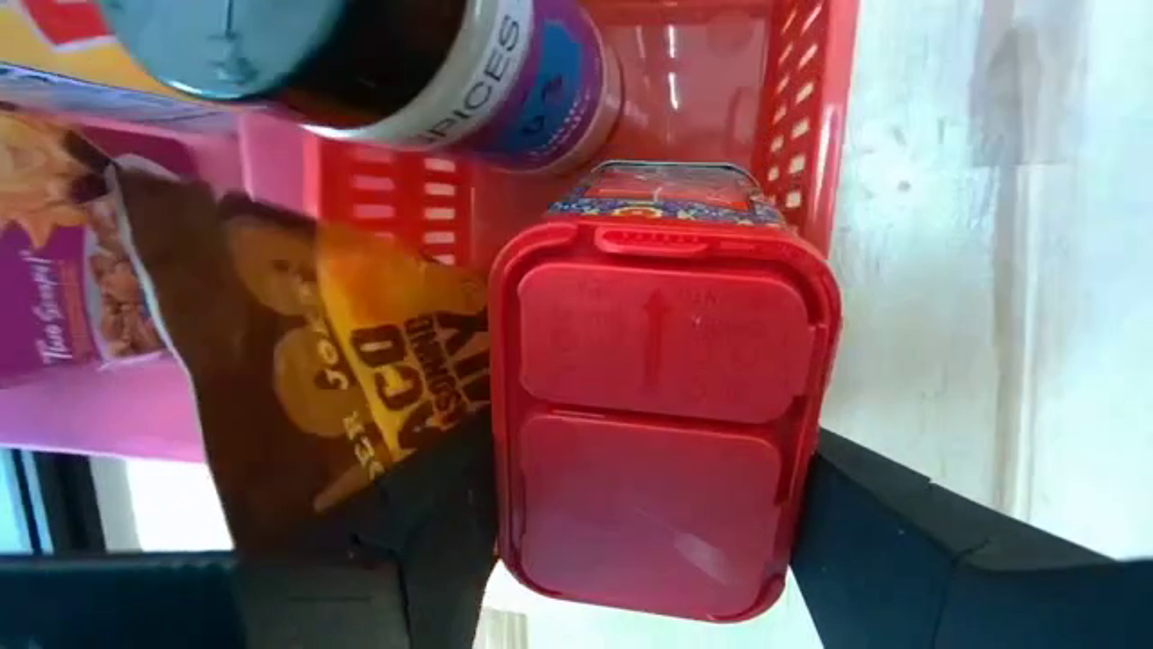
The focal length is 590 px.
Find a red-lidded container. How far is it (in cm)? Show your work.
Pixel: (667, 298)
Opposite edges: (492, 360), (818, 408)
Apparent span = √((818 − 492)² + (408 − 360)²) = 330 px
True span ≈ 4.6 cm
Depth = focal length × true span / apparent span = 590 × 4.6 / 330 = 8.2 cm
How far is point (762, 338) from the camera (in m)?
0.08
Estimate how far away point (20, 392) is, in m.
0.16
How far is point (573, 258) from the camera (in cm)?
8.0
